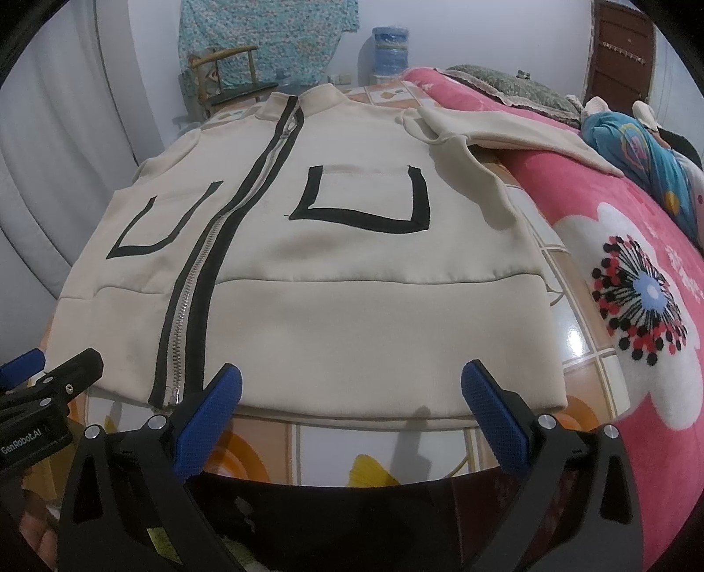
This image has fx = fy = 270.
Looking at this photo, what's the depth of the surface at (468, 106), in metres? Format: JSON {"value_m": 0.40}
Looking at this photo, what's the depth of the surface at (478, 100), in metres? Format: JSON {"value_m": 0.42}
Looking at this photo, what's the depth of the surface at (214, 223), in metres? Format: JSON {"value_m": 0.22}
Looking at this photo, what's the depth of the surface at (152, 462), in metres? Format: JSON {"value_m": 0.05}
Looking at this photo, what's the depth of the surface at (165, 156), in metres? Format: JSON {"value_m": 0.35}
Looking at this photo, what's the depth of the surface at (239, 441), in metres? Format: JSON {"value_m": 0.13}
